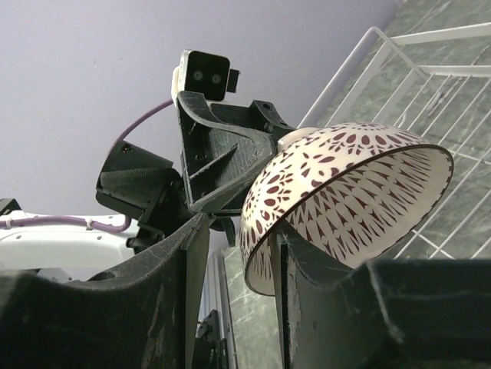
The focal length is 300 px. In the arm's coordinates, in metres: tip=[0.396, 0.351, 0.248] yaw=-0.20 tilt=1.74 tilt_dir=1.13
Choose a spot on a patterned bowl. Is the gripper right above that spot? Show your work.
Patterned bowl: at (354, 184)
Going straight down, the gripper lands: right of the image
Offset right in the image ~ 0.031 m (measured in the arm's xy plane; from this camera angle, the point appears left of the landing spot)
Offset up in the image ~ 0.042 m
Image right, in the arm's axes = (cos(yaw), sin(yaw)) = (cos(-0.20), sin(-0.20)) = (0.980, -0.199)
Image up, in the arm's axes = (-sin(yaw), cos(yaw)) = (0.199, 0.980)
Move = offset right * image right + offset up * image up = 0.031 * (0.980, -0.199) + 0.042 * (0.199, 0.980) = (0.039, 0.035) m
Target = tip + move = (0.396, 0.351) + (0.039, 0.035) = (0.435, 0.386) m
Distance to move = sqrt(0.039**2 + 0.035**2) = 0.052 m
Lined up (within 0.02 m)? 0.052 >= 0.02, so no
